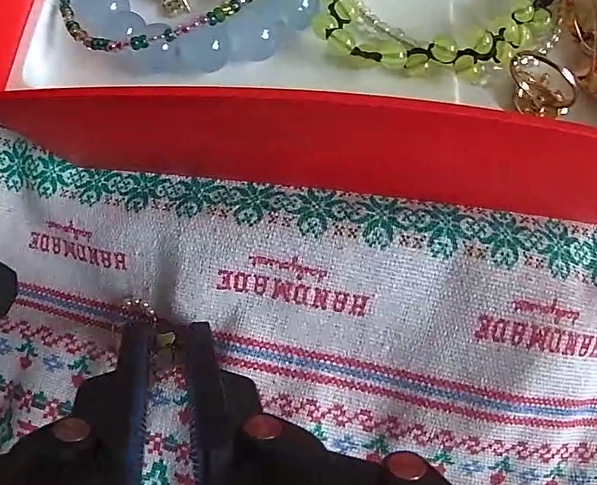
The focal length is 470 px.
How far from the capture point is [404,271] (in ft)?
0.398

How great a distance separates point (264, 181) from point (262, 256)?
0.81 inches

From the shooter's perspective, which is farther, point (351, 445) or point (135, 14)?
point (351, 445)

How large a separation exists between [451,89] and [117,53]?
0.077 m

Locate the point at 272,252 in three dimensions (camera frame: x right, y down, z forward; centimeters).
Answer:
(-0.7, 0.3, 12.6)

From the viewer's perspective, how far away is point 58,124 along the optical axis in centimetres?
9.9

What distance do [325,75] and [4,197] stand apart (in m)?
0.116

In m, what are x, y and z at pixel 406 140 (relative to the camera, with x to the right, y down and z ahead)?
(0.021, -0.019, 0.087)

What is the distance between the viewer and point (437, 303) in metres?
0.121

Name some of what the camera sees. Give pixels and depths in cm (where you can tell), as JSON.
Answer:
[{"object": "blue bead bracelet", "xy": [123, 27]}, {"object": "gold ring", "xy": [544, 83]}, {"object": "red box", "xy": [334, 140], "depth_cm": 9.3}, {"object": "green bead bracelet", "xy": [410, 58]}]

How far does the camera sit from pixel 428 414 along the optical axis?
0.390ft

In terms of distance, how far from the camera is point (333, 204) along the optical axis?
126 mm

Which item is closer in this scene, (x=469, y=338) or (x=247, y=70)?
(x=247, y=70)

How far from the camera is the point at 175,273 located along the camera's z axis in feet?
0.424

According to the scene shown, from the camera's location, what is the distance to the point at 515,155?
0.276 ft

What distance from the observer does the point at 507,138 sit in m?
0.077

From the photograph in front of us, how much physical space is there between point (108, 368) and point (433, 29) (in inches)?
5.07

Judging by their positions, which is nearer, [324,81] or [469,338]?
[324,81]
